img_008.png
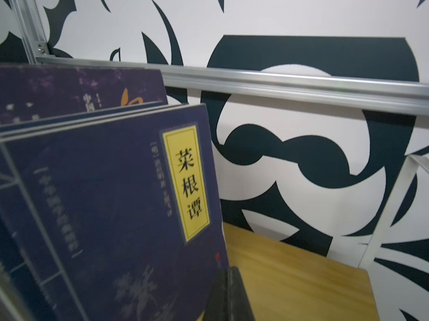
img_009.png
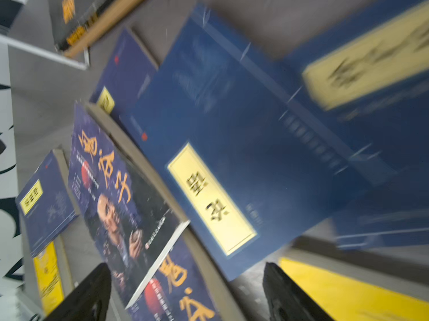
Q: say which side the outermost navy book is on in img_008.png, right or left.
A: Left
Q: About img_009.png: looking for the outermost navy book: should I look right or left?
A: Left
